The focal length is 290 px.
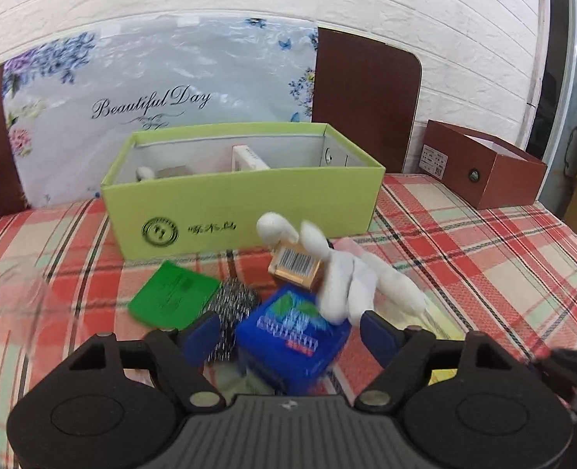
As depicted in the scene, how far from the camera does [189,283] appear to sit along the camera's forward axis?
22.7 centimetres

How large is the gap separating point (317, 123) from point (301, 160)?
0.060 metres

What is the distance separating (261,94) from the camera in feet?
1.252

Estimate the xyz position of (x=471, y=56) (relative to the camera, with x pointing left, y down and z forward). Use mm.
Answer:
(-403, -398, 450)

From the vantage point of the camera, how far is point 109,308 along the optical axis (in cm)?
21.5

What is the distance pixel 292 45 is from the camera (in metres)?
0.352

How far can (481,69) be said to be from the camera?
1.555ft

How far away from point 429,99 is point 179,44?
1.536 ft

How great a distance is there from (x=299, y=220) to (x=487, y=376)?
248 mm

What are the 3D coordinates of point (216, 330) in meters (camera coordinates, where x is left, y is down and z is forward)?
(0.034, 0.045, 0.128)

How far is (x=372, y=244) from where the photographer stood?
1.091 feet

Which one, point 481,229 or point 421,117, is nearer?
point 481,229

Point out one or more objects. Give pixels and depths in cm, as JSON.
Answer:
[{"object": "soft white cloth glove", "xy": [351, 285], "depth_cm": 17.1}]

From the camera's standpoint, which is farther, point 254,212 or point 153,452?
point 254,212

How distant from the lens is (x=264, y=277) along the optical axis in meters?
0.270

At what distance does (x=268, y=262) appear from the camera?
28.7 cm

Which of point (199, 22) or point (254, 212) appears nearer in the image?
point (254, 212)

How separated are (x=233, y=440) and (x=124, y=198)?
232 millimetres
